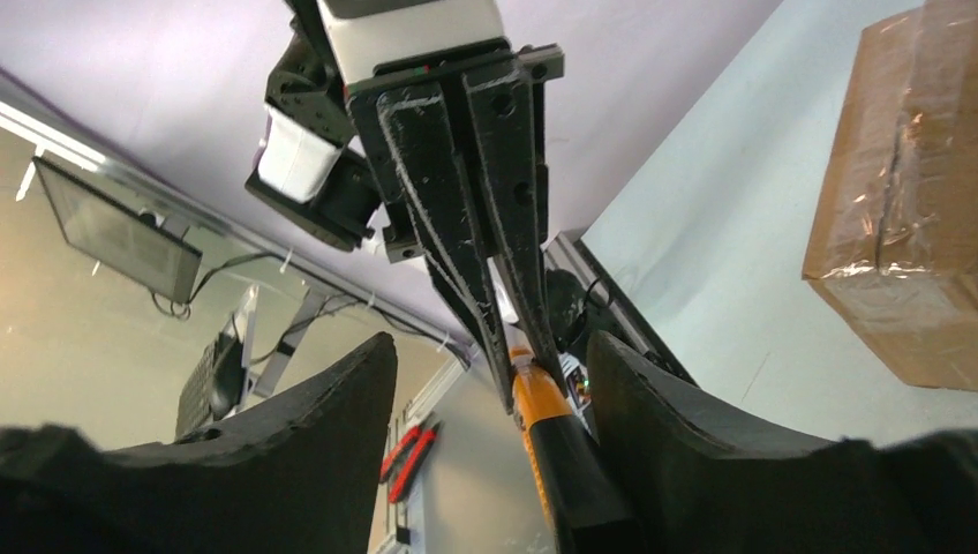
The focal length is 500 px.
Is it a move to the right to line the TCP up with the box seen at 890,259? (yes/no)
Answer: yes
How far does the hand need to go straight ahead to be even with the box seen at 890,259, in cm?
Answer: 8.4cm
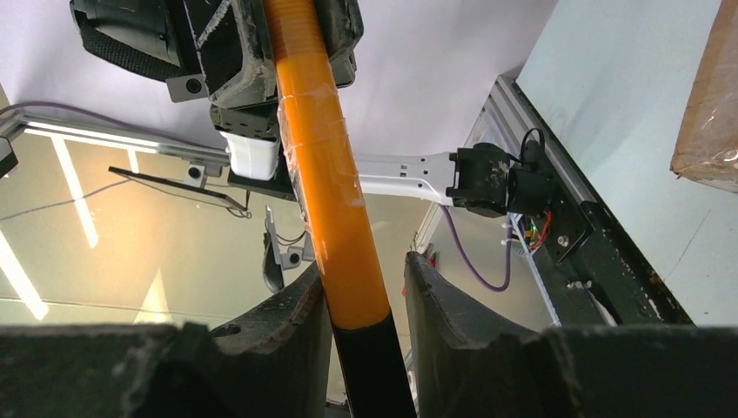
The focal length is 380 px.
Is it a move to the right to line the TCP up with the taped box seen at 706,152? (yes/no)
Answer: yes
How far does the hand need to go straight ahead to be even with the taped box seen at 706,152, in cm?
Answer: 4.5cm
